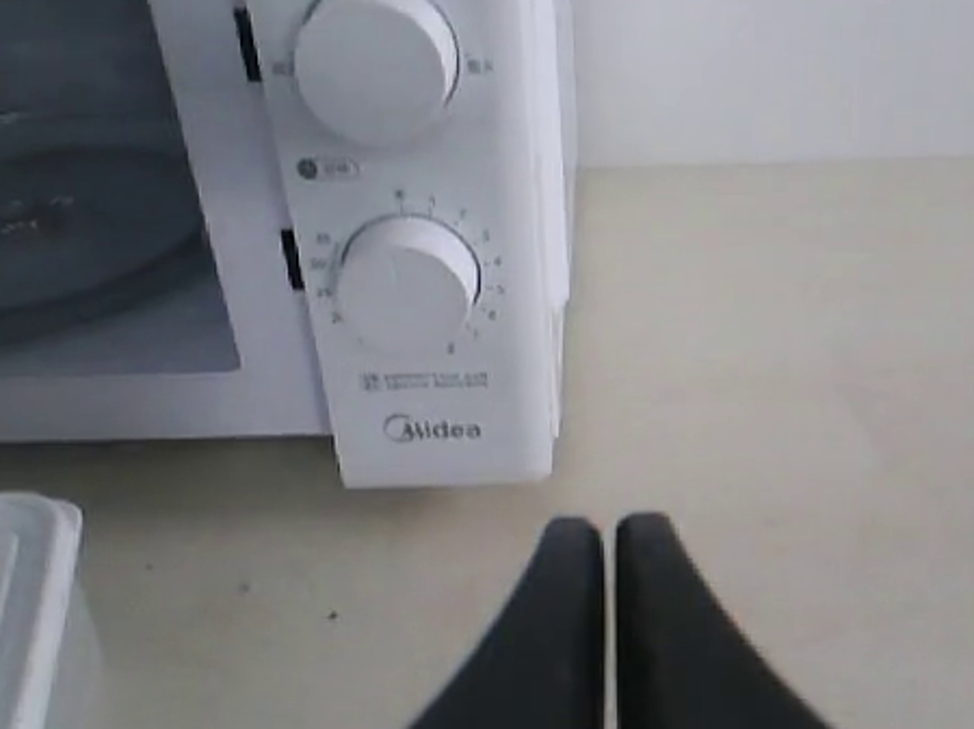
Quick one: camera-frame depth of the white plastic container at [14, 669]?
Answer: Around 11.7 inches
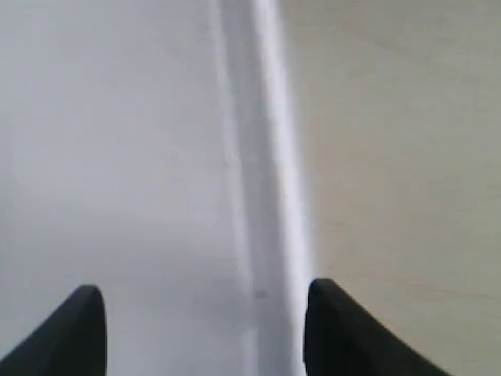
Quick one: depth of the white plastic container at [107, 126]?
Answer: Around 9.6 inches
